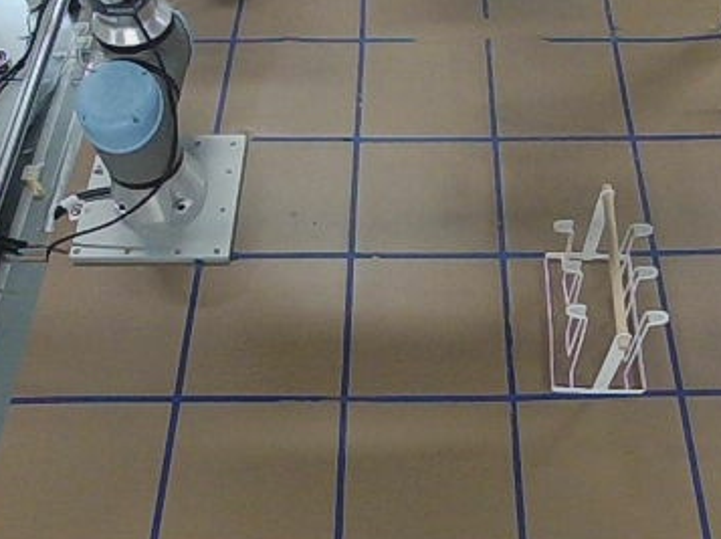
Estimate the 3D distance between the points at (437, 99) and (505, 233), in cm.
30.8
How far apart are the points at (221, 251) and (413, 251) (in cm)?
30.2
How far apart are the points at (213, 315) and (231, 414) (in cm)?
16.3
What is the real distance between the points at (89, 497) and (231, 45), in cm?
85.4
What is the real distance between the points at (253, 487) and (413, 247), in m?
0.437
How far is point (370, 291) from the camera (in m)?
1.148
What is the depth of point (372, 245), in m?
1.190
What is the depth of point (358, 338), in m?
1.110
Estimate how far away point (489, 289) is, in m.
1.149
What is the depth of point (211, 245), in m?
1.177
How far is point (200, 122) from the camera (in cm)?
132.3
